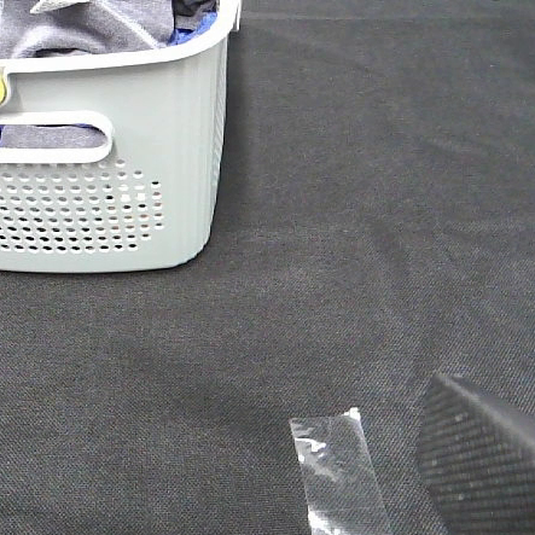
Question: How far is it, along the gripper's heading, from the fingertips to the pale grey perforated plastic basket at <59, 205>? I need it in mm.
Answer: 276 mm along the approach axis.

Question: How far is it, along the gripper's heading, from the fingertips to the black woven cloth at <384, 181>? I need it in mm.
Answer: 400 mm along the approach axis.

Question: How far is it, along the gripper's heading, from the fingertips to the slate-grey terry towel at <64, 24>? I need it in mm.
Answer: 388 mm along the approach axis.

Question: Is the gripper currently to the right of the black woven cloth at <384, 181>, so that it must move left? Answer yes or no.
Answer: no

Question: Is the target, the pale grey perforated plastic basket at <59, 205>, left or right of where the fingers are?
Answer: Easy: left.

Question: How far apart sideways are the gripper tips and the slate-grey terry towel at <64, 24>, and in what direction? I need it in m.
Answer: For the slate-grey terry towel at <64, 24>: 0.088 m left.

